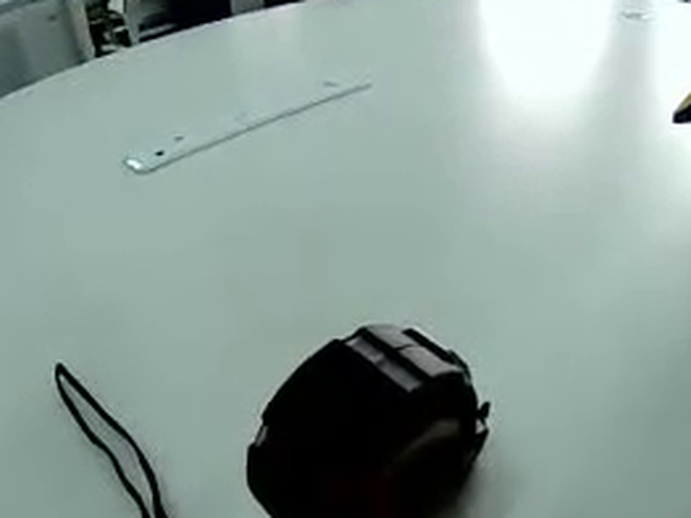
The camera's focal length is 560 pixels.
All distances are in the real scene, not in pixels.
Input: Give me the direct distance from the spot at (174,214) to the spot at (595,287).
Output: approx. 31.5 cm
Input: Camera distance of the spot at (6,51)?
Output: approx. 128.7 cm
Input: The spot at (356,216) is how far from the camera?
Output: approx. 40.2 cm
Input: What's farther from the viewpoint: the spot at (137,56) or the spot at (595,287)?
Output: the spot at (137,56)
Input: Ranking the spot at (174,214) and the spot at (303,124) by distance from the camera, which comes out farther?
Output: the spot at (303,124)
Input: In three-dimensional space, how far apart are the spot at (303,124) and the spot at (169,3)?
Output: approx. 275.3 cm
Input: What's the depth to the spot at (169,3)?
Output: approx. 278.6 cm
